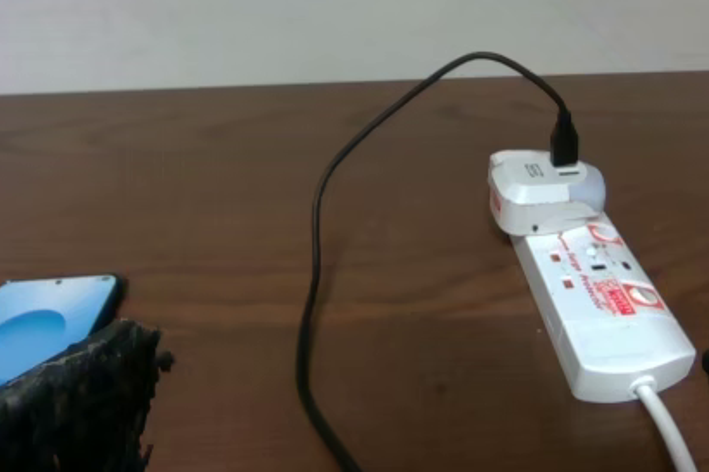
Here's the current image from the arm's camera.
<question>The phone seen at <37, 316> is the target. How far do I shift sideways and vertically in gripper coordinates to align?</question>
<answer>21.3 centimetres to the left, 13.9 centimetres down</answer>
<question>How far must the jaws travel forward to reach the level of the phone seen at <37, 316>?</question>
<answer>approximately 17.4 centimetres</answer>
